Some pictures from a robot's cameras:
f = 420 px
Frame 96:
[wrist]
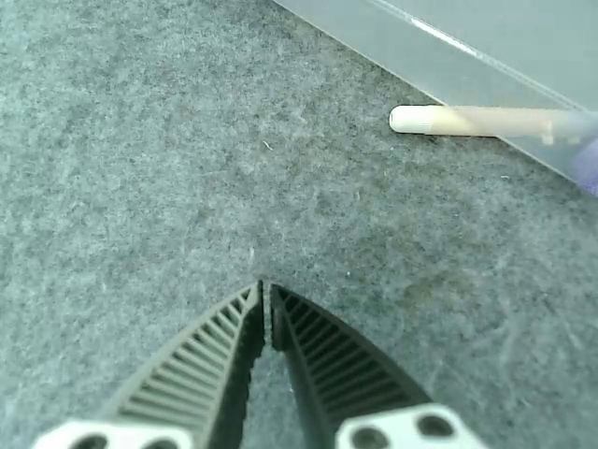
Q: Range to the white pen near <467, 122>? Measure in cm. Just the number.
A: 16.4
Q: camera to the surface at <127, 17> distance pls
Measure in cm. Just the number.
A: 18.2
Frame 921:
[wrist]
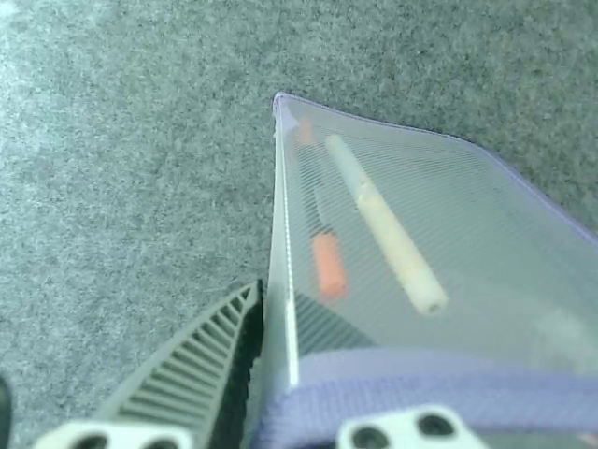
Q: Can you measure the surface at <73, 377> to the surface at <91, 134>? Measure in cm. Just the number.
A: 14.7
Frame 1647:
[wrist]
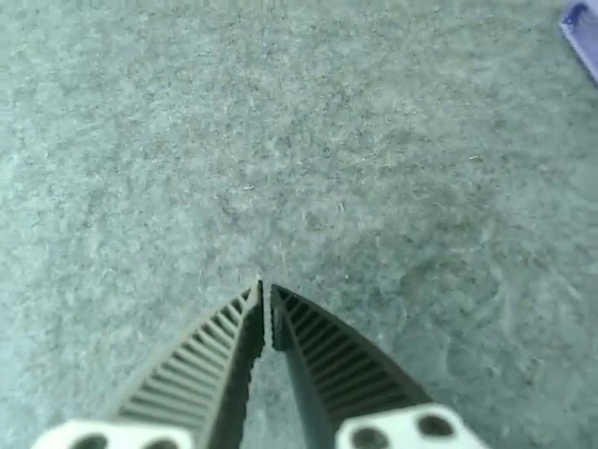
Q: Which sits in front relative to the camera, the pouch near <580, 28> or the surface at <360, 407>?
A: surface at <360, 407>
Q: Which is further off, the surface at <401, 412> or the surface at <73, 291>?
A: surface at <73, 291>
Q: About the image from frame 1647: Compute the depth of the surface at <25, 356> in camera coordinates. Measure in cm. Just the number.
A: 16.3
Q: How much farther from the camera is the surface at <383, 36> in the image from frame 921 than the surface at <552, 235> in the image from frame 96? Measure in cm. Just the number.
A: 6.9
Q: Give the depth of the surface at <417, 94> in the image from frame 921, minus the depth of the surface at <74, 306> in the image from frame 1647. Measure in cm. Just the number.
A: 6.6
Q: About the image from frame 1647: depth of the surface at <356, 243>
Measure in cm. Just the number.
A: 16.3
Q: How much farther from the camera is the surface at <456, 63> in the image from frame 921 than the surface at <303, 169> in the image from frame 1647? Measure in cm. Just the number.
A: 5.4
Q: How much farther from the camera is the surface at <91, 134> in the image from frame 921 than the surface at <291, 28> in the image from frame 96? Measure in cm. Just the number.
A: 4.3
